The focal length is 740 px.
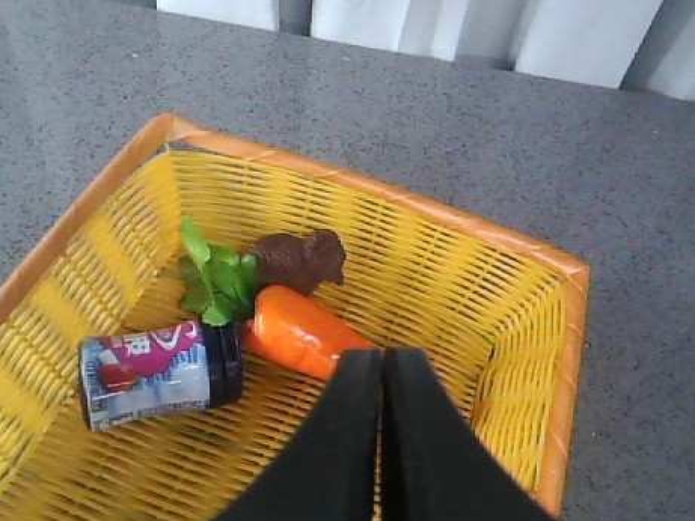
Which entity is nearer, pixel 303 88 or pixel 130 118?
pixel 130 118

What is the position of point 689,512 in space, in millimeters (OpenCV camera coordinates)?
(199, 146, 435)

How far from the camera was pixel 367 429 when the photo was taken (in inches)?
3.46

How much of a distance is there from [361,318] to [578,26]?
326mm

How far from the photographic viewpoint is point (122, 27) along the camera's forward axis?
607 millimetres

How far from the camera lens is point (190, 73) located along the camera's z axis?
0.587m

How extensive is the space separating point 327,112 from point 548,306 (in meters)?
0.243

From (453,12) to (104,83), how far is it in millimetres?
286

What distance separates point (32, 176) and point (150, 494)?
0.776 ft

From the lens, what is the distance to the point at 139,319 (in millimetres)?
450

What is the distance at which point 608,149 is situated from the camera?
0.605 metres

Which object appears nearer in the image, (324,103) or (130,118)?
(130,118)

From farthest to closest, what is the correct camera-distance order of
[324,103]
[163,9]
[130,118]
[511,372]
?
[163,9] → [324,103] → [130,118] → [511,372]

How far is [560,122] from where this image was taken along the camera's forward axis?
616 millimetres

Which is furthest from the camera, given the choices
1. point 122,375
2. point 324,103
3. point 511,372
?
point 324,103

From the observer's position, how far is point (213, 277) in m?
0.415

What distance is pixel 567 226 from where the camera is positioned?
551mm

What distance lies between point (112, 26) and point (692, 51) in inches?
19.24

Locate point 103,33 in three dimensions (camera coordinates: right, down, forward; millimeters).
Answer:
(-195, -182, 599)

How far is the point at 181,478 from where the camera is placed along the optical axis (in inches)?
15.81

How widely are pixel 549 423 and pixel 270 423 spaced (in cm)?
15.2

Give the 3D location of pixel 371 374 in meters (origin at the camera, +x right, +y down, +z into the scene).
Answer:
(0.003, 0.015, 0.102)
